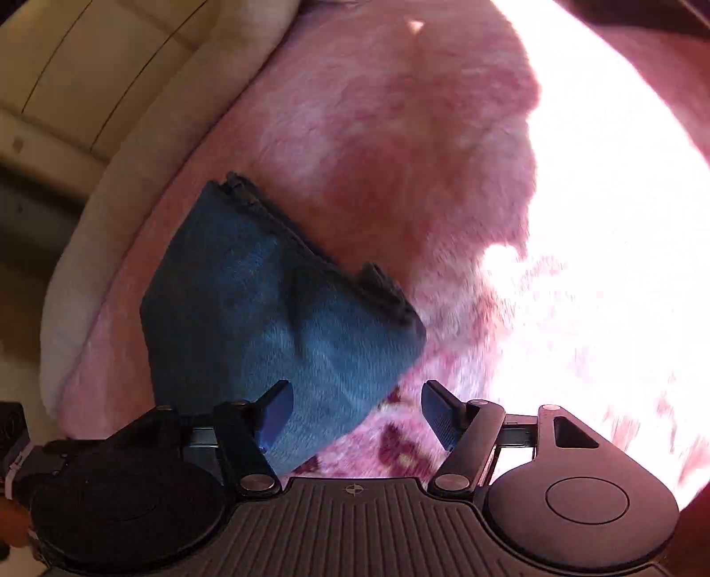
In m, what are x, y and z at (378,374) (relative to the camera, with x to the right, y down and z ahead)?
(0.017, 0.033, 0.161)

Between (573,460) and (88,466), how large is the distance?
0.105 metres

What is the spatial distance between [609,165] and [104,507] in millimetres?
256

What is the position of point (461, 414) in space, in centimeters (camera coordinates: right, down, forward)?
(3.5, 3.2, 9.1)

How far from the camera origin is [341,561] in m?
0.040

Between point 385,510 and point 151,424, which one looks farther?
point 151,424

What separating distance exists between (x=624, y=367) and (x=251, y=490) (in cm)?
16.7

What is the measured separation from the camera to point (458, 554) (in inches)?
1.49

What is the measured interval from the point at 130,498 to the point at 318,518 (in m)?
0.035

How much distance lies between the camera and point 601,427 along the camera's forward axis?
115mm

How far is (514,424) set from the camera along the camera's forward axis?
7.9cm

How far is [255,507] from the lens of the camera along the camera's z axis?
0.159 feet

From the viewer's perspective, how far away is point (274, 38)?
1.075ft

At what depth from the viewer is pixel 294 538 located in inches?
1.67

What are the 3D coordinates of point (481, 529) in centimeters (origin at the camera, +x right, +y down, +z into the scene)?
(2.2, 3.6, 4.2)

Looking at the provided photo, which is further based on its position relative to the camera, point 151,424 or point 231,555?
point 151,424

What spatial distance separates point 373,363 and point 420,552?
4.78 inches

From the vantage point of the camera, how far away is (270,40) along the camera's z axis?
32.9 centimetres

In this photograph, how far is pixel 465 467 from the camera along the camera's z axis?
0.199 feet
